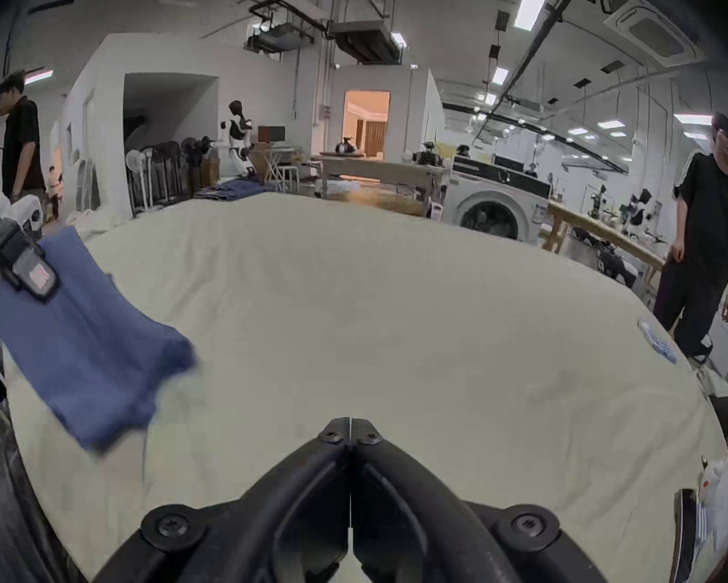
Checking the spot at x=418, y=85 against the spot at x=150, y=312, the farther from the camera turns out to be the spot at x=418, y=85.
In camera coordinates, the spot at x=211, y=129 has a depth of 369 centimetres.
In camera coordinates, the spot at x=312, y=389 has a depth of 24 centimetres.
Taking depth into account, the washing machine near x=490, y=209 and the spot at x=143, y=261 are 154 centimetres apart.
